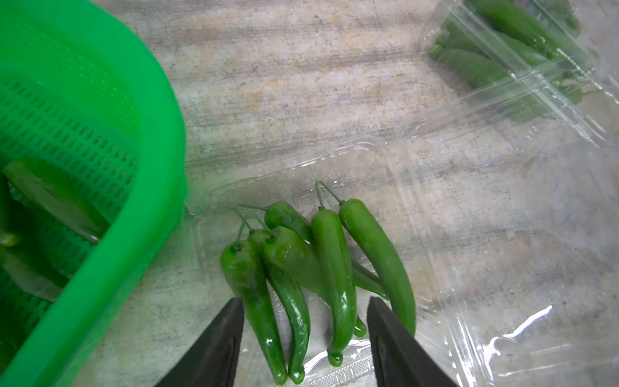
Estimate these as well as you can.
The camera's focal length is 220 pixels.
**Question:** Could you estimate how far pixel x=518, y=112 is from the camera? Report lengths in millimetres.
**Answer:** roughly 188 mm

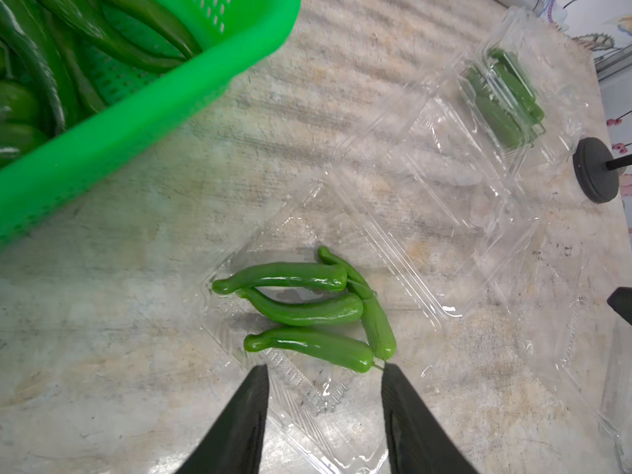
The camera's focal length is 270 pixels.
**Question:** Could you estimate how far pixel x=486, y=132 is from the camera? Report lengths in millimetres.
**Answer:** roughly 357 mm

